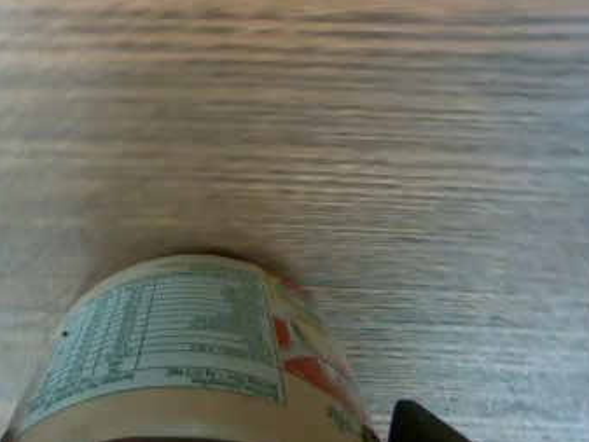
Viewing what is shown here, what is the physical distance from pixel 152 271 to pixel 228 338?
0.029 meters

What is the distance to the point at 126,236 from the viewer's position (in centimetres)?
11.7

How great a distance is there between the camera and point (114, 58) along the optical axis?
0.104 meters

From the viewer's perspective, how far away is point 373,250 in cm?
12.6

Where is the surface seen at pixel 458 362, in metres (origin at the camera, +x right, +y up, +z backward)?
(0.037, -0.033, -0.139)

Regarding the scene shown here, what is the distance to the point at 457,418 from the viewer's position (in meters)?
0.145

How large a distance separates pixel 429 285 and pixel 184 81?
6.8cm

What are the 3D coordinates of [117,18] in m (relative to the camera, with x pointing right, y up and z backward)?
(-0.033, 0.038, -0.102)

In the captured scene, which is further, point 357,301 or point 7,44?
point 357,301

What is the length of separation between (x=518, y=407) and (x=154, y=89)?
112mm

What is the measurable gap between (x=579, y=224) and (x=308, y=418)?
7.9 centimetres

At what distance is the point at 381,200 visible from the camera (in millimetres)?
122

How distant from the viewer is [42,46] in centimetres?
10.1

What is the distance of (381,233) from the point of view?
0.410 ft

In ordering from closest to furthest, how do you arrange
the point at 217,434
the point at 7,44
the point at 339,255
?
the point at 217,434, the point at 7,44, the point at 339,255

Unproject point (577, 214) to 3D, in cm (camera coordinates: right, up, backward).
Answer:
(5.7, 0.1, -13.0)

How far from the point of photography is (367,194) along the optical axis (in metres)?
0.121

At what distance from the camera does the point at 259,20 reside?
0.106 m

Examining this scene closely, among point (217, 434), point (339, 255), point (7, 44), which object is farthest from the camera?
point (339, 255)

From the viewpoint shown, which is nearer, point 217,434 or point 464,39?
point 217,434

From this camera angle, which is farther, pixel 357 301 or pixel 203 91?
pixel 357 301

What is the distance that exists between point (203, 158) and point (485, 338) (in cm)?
7.6
